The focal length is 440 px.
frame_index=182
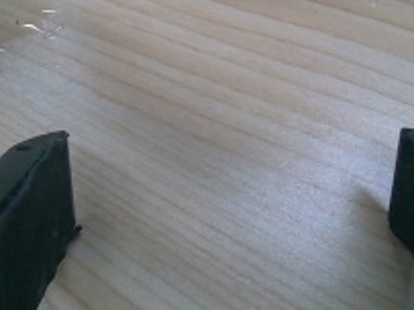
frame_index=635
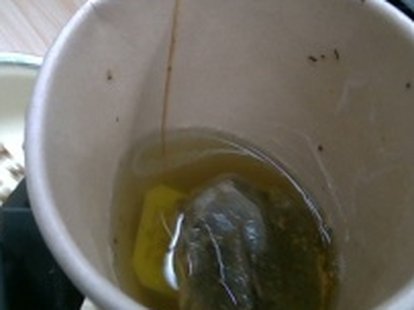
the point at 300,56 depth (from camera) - 8.9 centimetres
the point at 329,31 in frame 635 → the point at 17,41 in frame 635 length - 31.5 centimetres
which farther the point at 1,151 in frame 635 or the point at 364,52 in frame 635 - the point at 1,151 in frame 635
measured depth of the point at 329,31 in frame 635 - 8.3 centimetres
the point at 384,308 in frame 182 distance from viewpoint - 9.8 centimetres
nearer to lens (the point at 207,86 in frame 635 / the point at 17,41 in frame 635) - the point at 207,86 in frame 635
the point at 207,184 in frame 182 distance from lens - 10.9 centimetres
